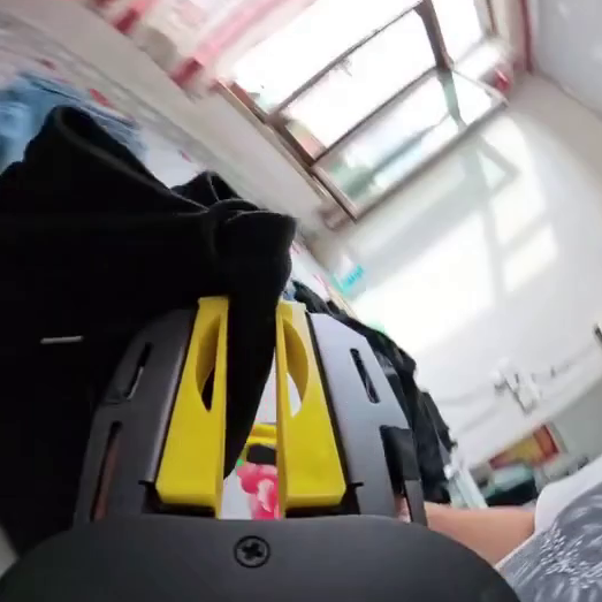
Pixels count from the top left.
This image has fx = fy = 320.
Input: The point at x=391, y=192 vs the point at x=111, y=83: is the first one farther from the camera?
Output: yes
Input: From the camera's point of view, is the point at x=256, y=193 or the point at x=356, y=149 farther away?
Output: the point at x=356, y=149
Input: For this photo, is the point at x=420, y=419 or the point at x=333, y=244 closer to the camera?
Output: the point at x=420, y=419
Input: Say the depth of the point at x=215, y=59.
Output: 1.16 m
